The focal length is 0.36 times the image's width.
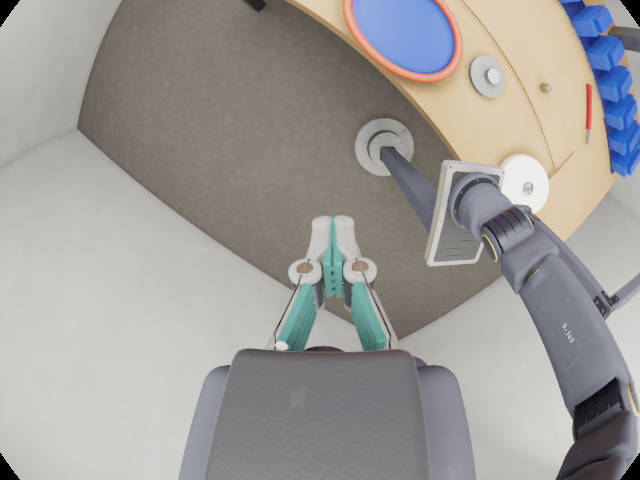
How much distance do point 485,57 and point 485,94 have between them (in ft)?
0.35

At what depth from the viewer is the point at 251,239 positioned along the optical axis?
1743 millimetres

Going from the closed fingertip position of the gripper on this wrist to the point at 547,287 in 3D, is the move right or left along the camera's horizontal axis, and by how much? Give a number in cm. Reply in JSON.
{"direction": "right", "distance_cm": 27.9}

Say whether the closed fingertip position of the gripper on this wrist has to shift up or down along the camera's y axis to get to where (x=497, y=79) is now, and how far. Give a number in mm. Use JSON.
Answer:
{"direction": "up", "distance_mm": 415}

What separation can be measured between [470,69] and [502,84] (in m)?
0.11

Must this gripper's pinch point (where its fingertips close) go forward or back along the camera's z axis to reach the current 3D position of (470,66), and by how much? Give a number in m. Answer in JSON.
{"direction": "forward", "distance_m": 0.248}

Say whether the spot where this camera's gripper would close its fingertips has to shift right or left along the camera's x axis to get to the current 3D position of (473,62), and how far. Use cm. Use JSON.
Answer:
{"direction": "right", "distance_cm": 38.2}

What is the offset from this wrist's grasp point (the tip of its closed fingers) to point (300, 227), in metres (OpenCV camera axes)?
(-0.148, -0.093, 1.523)

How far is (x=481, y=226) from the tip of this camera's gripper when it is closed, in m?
0.35

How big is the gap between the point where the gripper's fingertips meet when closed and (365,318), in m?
0.06

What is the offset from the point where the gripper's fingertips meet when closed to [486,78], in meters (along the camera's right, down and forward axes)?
(0.418, -0.416, 0.243)

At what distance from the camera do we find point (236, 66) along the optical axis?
102.7cm

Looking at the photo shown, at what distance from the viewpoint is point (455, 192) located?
39.4 centimetres

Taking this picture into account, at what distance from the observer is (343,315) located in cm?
223.5

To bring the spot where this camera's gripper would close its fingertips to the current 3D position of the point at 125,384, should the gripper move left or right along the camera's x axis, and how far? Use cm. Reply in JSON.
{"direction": "left", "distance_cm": 97.4}

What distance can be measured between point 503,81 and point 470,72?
0.11m

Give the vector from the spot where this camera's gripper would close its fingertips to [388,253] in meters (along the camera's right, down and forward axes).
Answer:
(0.528, 0.103, 1.620)

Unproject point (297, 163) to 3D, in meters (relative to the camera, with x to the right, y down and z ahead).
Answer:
(-0.140, -0.477, 1.386)

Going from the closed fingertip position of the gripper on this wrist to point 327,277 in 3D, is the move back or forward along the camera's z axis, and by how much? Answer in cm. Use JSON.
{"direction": "back", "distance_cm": 2.6}

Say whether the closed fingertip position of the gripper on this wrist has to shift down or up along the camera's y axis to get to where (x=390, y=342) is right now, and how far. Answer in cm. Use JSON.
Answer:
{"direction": "down", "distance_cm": 3.3}
